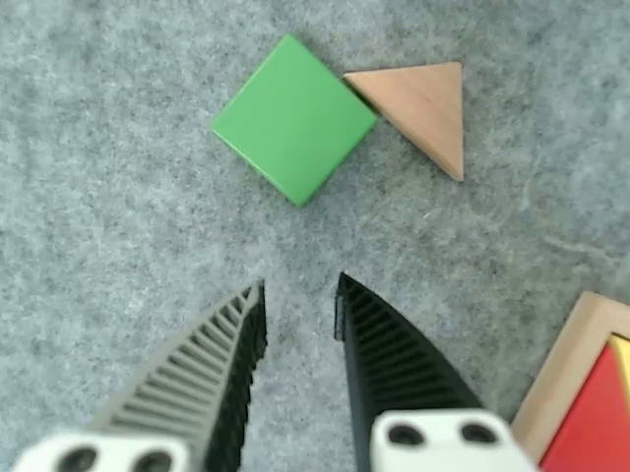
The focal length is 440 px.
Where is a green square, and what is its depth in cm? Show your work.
Location: (293, 122)
Endpoints: (249, 80), (340, 161)
Apparent span = sqrt((340 - 249)**2 + (161 - 80)**2) = 122 px
Physical span ~ 3.4 cm
Depth = focal length * physical span / apparent span = 440 * 3.4 / 122 = 12.3 cm
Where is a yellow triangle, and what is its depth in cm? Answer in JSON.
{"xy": [620, 344], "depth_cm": 14.9}
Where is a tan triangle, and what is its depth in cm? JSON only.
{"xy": [418, 98], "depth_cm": 13.0}
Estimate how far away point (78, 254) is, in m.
0.140
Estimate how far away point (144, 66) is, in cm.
13.1
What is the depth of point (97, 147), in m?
0.134
